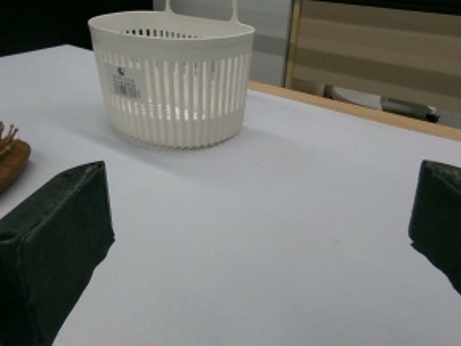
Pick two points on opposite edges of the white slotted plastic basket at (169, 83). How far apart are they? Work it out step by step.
Physical span ≈ 14.0 cm
Opposite edges: (100, 75), (253, 42)
Span in pixels = √((253 − 100)² + (75 − 42)²) = 157 px
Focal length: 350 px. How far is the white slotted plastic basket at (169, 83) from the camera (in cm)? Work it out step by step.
Depth = focal length × physical span ÷ span in pixels = 350 × 14.0 ÷ 157 = 31.2 cm
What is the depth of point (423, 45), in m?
1.224
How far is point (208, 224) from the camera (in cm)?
23.0
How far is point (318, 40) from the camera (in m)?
1.414
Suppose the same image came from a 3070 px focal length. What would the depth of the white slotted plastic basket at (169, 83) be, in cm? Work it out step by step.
Depth = focal length × physical span ÷ span in pixels = 3070 × 14.0 ÷ 157 = 273.8 cm
